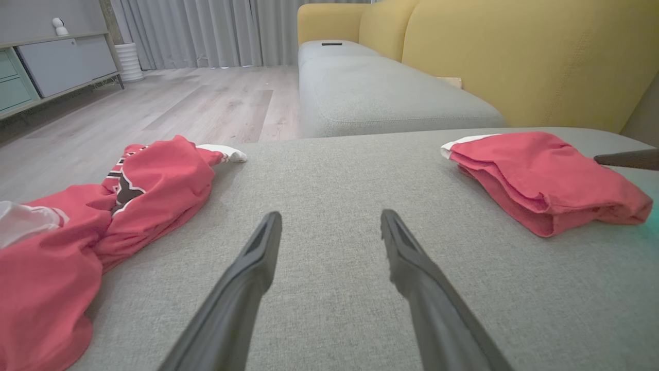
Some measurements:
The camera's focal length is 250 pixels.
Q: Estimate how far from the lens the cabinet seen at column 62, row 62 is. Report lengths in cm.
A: 170.3 centimetres
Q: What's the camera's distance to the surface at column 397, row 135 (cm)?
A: 45.9 centimetres
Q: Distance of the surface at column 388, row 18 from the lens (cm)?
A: 172.0 centimetres
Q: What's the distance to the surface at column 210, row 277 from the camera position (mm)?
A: 210 millimetres
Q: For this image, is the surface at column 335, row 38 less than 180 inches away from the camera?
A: yes
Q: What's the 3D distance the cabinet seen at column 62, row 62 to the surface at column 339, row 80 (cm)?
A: 221.6 centimetres
